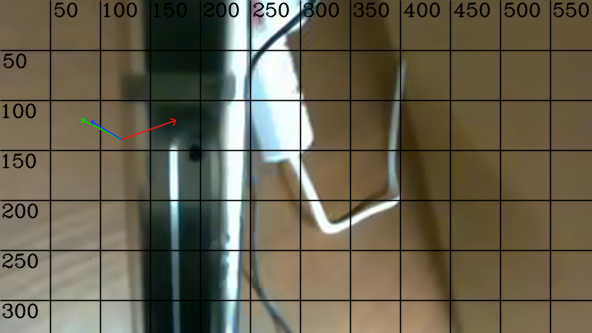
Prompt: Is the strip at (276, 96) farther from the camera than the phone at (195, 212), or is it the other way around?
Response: The strip

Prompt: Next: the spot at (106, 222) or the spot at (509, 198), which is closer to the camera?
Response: The spot at (106, 222)

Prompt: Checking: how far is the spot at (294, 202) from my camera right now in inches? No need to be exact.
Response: 21 inches

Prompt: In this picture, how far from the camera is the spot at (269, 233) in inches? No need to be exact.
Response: 19 inches

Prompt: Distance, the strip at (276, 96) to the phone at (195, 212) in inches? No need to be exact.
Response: 18 inches

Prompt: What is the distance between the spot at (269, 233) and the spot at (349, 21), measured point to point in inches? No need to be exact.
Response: 14 inches

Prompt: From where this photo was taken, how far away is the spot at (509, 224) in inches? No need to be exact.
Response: 33 inches

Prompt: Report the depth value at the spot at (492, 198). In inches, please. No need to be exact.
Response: 33 inches

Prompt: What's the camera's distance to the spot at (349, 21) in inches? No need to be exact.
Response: 29 inches

